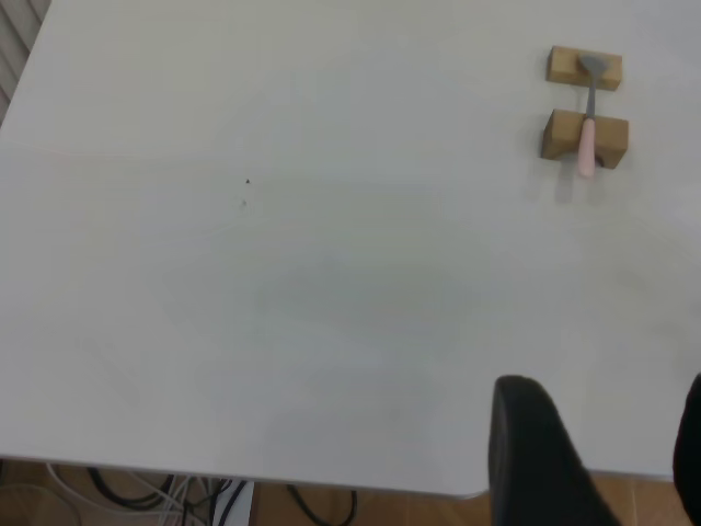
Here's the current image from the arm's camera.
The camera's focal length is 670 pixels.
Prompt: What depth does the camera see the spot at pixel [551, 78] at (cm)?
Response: 58.2 centimetres

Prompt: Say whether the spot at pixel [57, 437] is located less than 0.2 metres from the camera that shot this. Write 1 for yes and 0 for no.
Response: 0

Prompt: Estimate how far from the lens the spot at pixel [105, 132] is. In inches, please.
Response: 21.9 inches

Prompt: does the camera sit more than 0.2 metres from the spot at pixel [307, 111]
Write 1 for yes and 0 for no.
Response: 1

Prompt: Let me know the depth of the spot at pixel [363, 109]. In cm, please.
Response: 57.1 centimetres

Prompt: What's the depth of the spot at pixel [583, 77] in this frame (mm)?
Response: 575 millimetres

